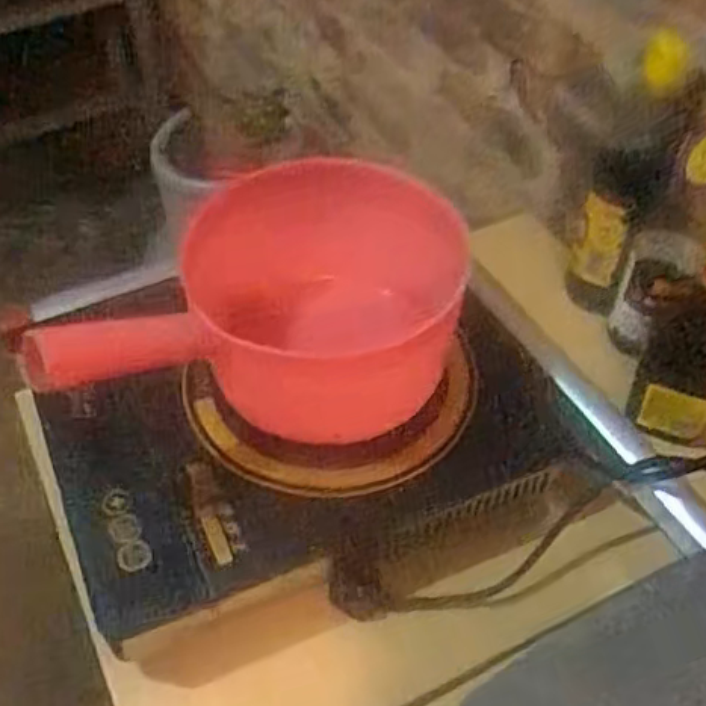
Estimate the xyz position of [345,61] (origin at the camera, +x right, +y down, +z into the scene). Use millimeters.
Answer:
(-11, -429, 1255)

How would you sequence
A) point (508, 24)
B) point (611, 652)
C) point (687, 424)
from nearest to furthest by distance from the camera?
point (611, 652) → point (687, 424) → point (508, 24)

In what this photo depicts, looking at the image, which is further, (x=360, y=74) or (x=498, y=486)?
(x=360, y=74)

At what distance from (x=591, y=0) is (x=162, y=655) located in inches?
25.31

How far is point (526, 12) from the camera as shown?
848 millimetres

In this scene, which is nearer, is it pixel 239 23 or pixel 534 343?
pixel 534 343

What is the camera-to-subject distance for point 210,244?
2.125 feet

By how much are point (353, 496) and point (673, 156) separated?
35.6cm

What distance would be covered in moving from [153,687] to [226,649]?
0.174 feet

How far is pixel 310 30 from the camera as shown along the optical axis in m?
1.335

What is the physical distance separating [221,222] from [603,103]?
37.8 centimetres

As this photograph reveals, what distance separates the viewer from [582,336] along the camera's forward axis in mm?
906

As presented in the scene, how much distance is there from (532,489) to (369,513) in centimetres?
12.1

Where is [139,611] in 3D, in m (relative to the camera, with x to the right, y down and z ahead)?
(-0.134, 0.163, 0.528)

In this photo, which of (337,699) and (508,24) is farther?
(508,24)

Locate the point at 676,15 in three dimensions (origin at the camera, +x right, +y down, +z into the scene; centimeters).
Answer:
(24.0, -25.0, 63.3)

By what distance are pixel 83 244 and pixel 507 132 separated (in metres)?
0.527

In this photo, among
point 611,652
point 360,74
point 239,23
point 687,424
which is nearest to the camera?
point 611,652

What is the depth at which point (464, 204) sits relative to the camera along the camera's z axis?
1019 millimetres

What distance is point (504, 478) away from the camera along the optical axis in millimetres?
601

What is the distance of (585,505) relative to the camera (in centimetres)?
60.0

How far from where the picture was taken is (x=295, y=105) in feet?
4.478

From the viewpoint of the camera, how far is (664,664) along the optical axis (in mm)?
331
